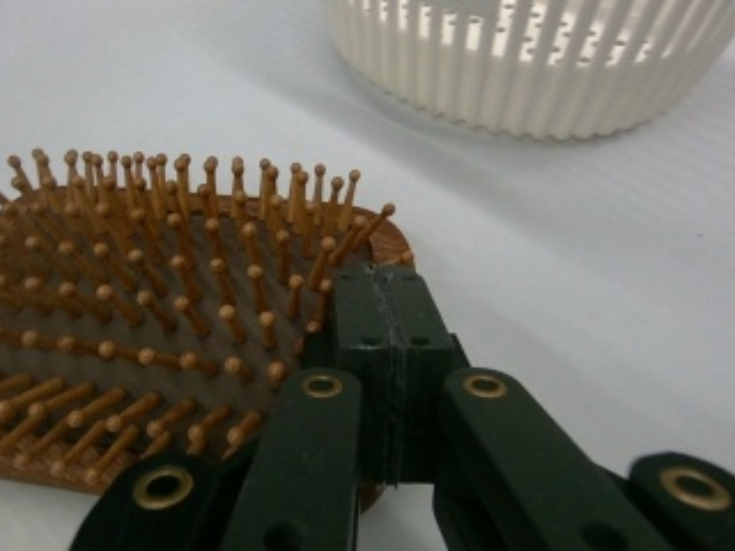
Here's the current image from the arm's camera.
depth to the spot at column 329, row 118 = 183 mm.
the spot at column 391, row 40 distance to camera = 161 mm.
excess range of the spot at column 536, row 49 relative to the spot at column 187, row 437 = 53 mm.
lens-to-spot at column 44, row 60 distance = 209 mm.
